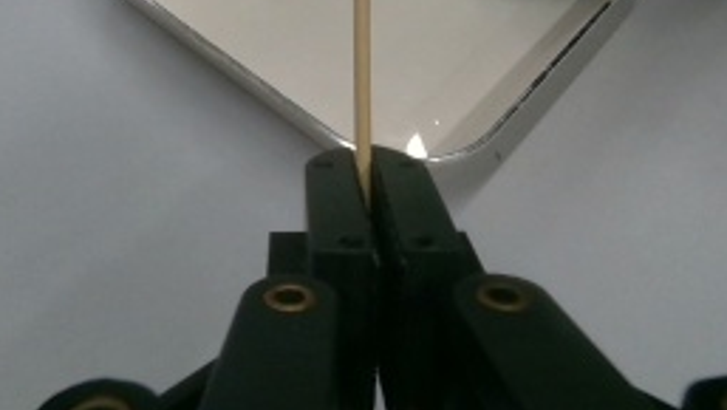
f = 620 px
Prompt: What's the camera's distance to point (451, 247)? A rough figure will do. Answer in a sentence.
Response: Looking through the camera, point (451, 247) is about 3 inches away.

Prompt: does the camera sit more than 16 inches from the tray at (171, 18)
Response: No

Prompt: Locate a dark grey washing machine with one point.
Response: I can't find the dark grey washing machine in this picture.

